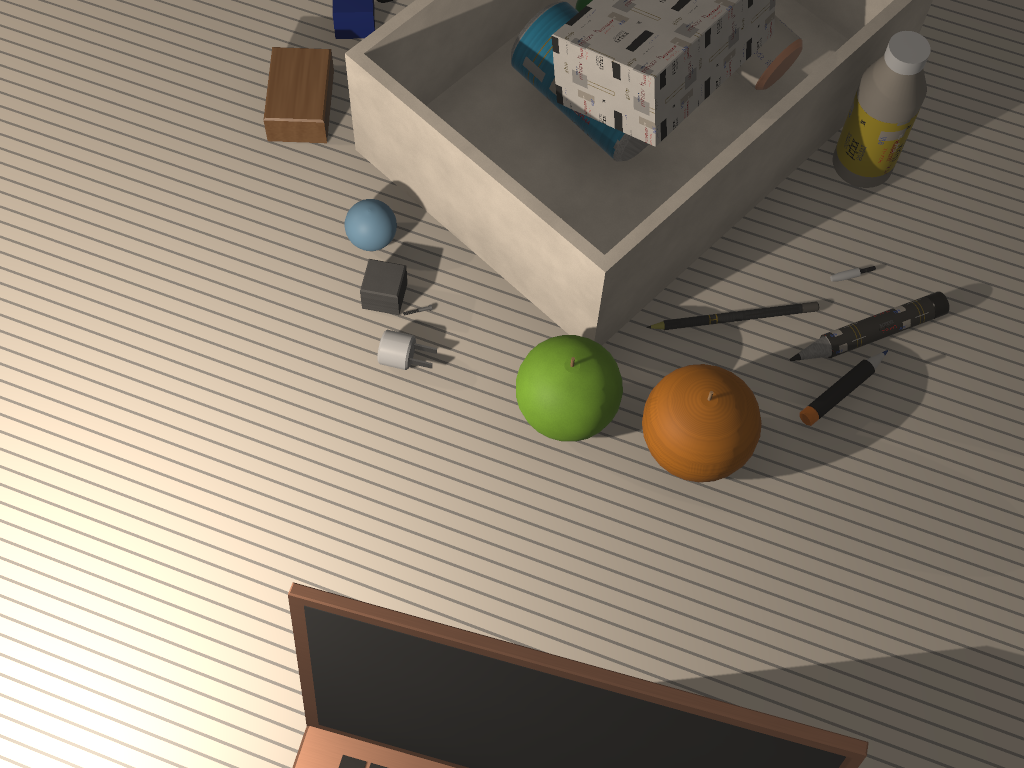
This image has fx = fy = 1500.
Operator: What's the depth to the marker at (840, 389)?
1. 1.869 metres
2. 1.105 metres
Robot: 2.
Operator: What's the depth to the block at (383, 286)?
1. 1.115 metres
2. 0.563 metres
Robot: 1.
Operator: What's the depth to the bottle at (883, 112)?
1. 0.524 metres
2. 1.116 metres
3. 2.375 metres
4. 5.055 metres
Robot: 2.
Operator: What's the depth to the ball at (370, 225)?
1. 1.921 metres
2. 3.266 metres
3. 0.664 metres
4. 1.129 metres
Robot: 4.
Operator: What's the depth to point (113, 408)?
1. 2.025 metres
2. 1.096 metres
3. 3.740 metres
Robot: 2.
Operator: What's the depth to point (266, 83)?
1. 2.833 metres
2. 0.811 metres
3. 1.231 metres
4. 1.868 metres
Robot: 3.
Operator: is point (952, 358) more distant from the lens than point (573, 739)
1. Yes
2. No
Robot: 1.
